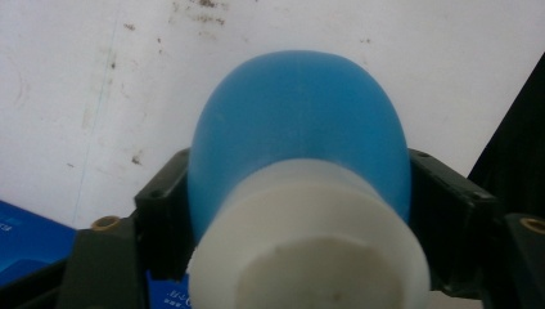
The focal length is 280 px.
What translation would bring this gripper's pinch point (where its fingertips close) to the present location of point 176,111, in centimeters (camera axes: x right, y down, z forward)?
(-8.5, -4.1, 10.6)

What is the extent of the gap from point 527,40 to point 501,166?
0.670 ft

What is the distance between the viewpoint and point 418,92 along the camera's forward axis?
21.0 cm

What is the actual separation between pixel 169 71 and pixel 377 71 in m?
0.157

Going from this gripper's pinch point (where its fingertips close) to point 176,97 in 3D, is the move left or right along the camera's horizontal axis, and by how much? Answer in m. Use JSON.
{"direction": "left", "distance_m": 0.084}

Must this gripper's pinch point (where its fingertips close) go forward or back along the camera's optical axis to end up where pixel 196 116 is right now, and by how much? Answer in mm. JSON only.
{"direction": "forward", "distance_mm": 106}

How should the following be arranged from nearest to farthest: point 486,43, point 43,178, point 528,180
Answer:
point 486,43 → point 43,178 → point 528,180

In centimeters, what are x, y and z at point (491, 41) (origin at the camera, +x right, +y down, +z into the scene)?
(15.8, -8.1, 19.9)

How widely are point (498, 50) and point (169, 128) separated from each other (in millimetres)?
253

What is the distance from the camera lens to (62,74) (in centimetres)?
21.5

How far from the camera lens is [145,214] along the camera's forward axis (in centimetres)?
7.4

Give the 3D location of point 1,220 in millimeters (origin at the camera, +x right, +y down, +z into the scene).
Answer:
(-222, 54, 227)

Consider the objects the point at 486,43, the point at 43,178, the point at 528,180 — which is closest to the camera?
the point at 486,43

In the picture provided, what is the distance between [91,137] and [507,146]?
1.476 ft

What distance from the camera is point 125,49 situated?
20.9 centimetres

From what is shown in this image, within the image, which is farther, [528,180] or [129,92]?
[528,180]

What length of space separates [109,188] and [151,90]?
93mm

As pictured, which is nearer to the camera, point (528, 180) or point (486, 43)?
point (486, 43)

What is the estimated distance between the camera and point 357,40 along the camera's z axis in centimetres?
20.2

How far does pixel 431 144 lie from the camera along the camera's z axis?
0.721ft

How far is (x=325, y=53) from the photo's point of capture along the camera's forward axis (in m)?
0.205

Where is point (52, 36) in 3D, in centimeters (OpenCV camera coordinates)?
(-16.6, -8.9, 20.8)

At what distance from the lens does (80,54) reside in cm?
21.1

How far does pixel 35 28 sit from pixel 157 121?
0.110 meters

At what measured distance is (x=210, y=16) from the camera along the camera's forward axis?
201mm

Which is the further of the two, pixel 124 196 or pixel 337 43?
pixel 124 196

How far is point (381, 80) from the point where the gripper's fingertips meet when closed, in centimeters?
13.5
